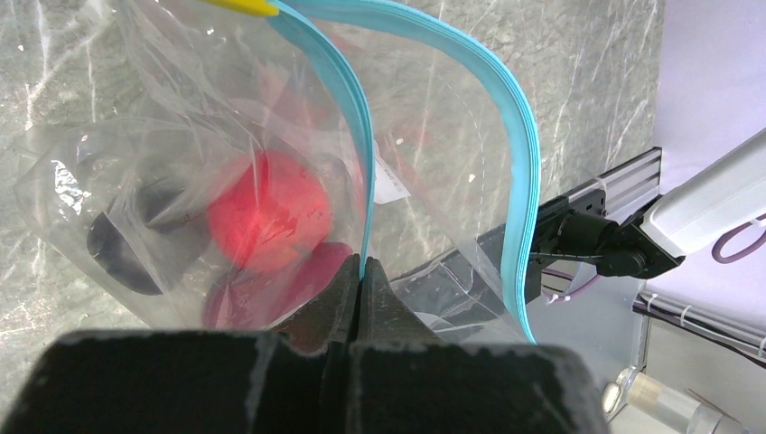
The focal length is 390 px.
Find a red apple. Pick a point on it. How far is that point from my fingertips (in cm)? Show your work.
Where the fingertips would meet: pixel (365, 265), depth ≈ 14.9 cm
Red apple: pixel (262, 217), depth ≈ 27.5 cm
Forward = object depth − fingertip depth = 27.5 − 14.9 = 12.6 cm
Right of the fingertips ≈ -7.8 cm
Down from the fingertips ≈ -1.9 cm
Distance = √(forward² + right² + down²) = √(12.6² + (-7.8)² + (-1.9)²) = 14.9 cm
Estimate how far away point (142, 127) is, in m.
0.25
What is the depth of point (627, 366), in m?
0.81
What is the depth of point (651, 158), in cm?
65.2
